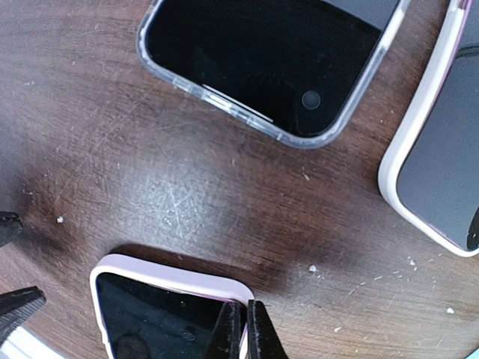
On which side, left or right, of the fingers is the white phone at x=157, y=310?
Left.
